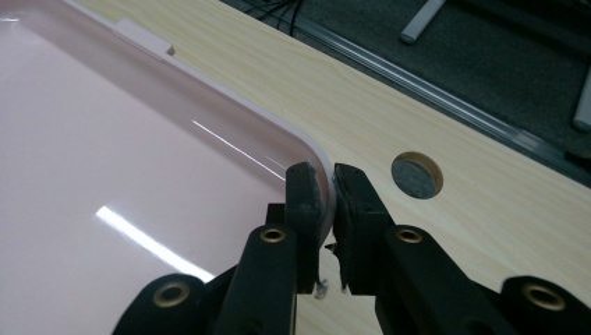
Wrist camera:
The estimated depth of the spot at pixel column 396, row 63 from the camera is 123.4 cm.
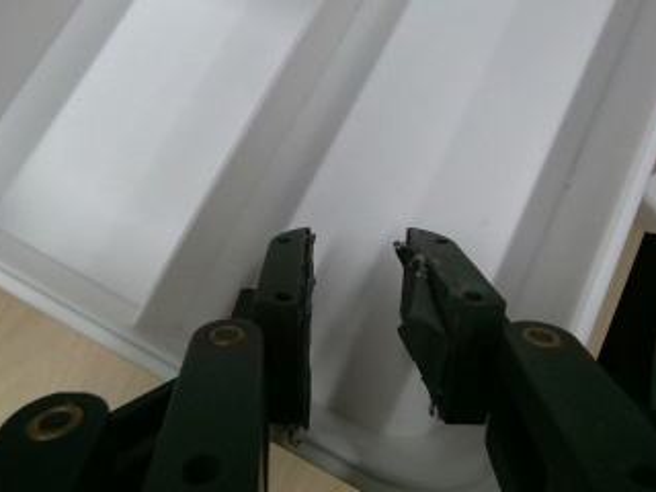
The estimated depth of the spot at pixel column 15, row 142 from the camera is 12.5 cm.
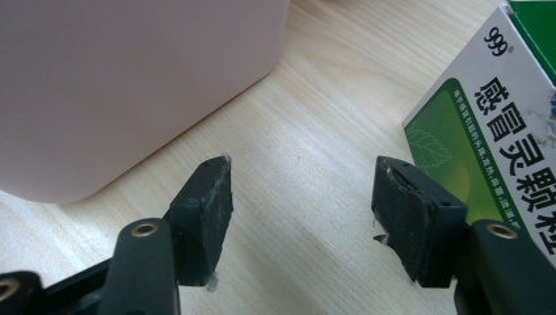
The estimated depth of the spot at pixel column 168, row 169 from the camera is 14.0 cm.
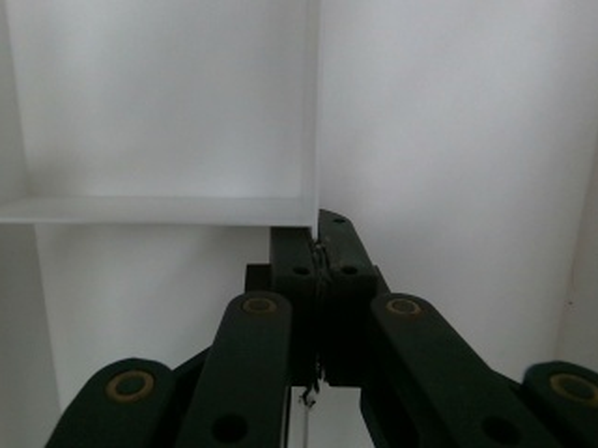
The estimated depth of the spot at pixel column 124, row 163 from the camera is 11.7 cm.
